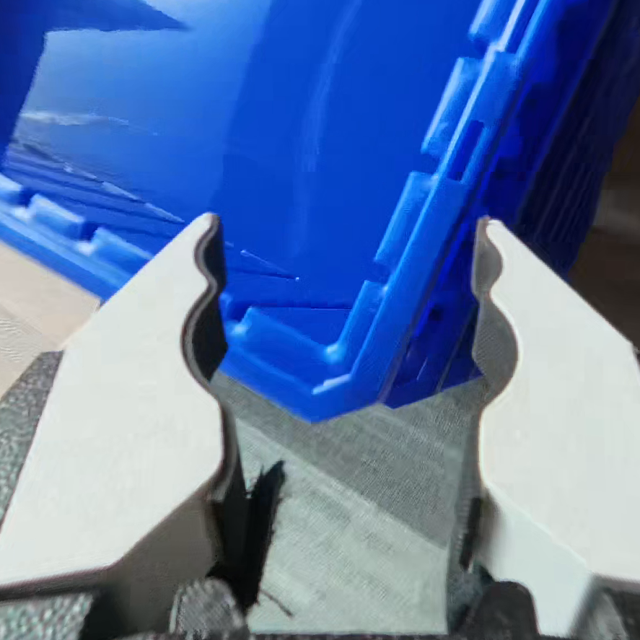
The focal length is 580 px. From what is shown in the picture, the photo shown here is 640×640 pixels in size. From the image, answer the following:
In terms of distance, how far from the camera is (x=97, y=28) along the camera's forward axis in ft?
1.045

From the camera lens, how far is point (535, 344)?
0.092m

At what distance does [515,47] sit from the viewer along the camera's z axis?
0.139 m

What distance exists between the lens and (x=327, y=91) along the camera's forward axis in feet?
0.866

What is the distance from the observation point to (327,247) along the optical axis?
26.3 centimetres

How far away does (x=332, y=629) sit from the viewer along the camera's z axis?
1.127m

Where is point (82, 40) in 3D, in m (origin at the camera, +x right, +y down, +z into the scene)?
(-0.132, -0.159, 0.323)

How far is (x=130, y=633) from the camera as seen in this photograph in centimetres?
7.0

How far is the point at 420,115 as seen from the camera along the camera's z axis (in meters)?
0.246

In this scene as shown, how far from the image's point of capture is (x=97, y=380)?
0.089 meters

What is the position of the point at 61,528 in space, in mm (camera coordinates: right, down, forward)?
(-29, 23, 69)

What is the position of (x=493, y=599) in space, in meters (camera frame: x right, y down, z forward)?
(0.018, 0.028, 0.060)
